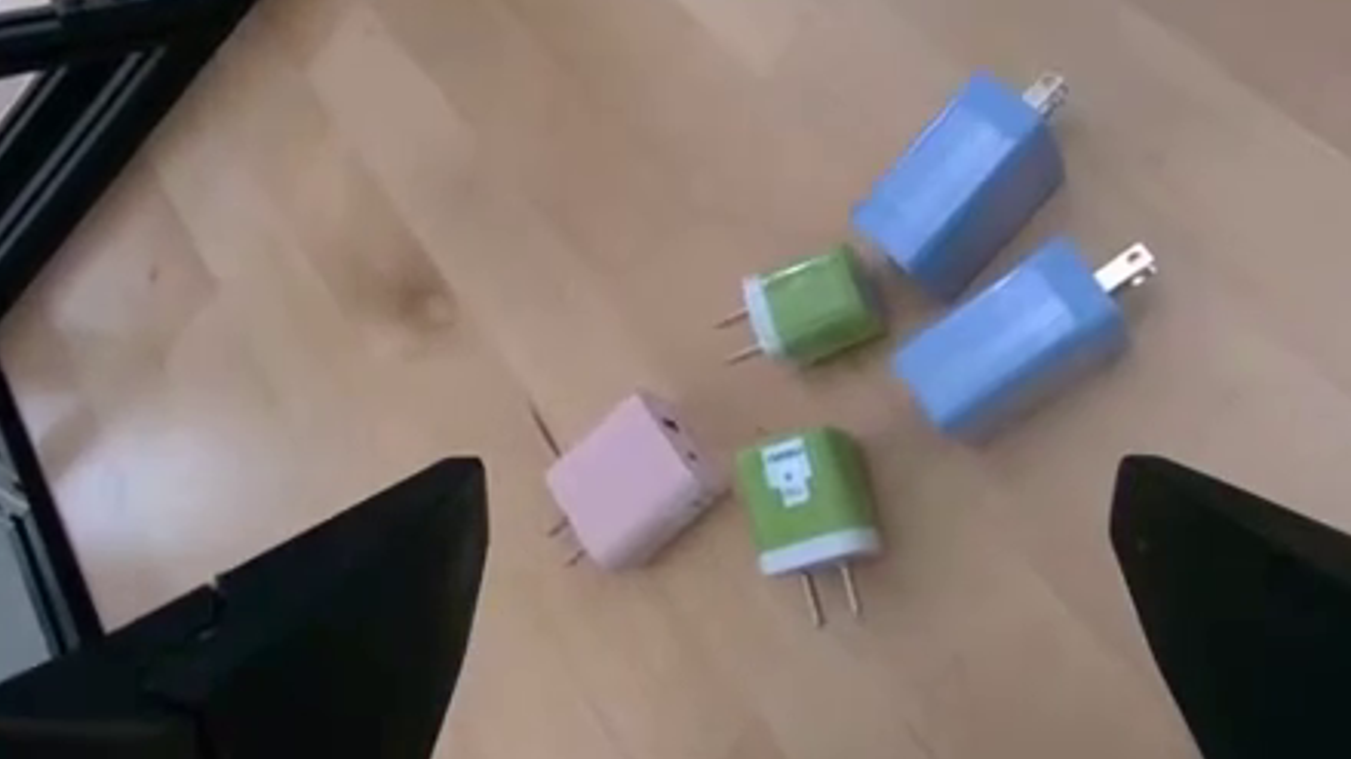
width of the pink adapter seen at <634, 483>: 5 centimetres
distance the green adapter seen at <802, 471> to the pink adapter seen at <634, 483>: 6 centimetres
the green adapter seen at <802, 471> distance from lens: 29 centimetres
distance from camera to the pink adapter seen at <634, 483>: 32 centimetres
